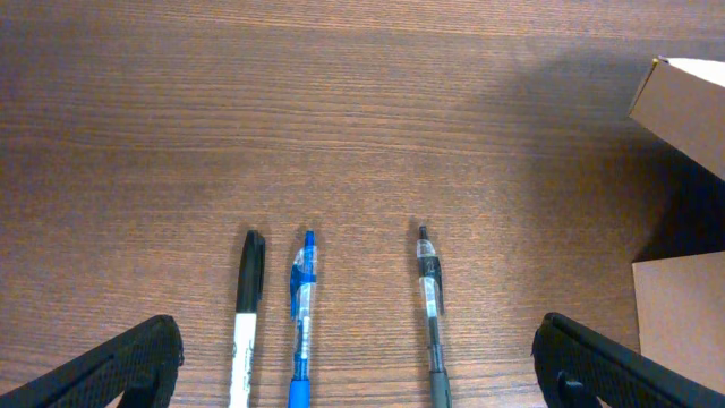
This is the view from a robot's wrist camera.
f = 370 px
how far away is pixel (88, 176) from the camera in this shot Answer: 25 cm.
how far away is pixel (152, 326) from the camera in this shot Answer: 8 cm.
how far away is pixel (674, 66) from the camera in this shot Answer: 22 cm.
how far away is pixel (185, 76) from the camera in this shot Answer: 27 cm.
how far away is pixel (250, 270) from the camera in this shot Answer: 23 cm.
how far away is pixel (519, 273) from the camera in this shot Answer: 24 cm.
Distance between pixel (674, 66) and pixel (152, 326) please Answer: 30 cm.
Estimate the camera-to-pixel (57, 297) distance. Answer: 23 cm.
